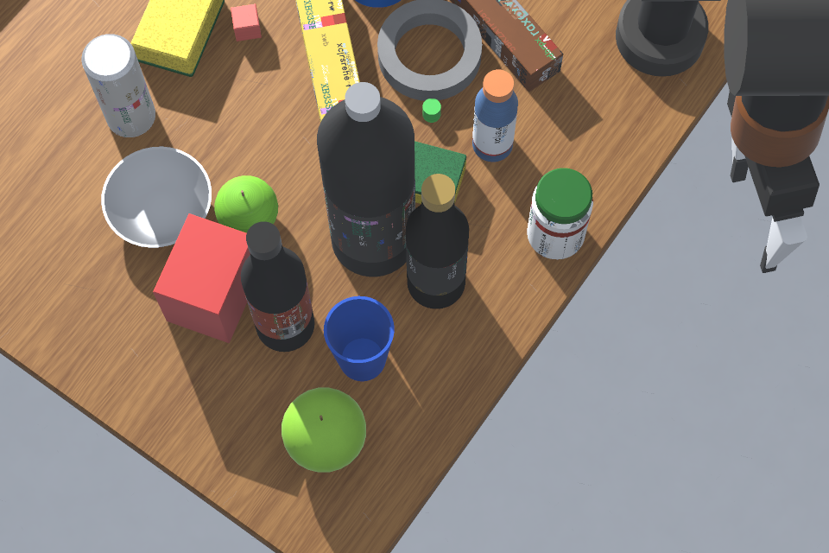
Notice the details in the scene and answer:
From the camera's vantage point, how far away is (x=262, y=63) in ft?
5.446

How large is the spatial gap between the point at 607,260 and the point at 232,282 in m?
1.206

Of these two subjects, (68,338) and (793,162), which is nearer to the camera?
(793,162)

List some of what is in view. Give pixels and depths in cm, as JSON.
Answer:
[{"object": "bottle", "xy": [437, 245], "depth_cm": 141.5}]

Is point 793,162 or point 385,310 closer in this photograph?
point 793,162

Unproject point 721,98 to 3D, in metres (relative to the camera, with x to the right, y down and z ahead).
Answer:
(0.539, -0.312, 2.682)

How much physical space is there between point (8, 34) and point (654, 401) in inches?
49.46

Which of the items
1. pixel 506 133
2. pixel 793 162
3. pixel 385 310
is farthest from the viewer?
pixel 506 133

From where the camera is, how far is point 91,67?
4.946ft

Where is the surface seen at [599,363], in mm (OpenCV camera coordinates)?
(305, 143, 2509)

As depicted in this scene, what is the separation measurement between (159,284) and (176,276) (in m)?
0.019

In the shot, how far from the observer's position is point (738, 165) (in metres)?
1.196

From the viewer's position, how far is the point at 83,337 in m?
1.549

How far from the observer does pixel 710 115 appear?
2670 mm

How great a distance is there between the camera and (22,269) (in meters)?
1.576

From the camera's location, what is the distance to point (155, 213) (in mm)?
1593

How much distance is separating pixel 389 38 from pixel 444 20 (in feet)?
0.218

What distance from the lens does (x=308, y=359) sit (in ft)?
5.049
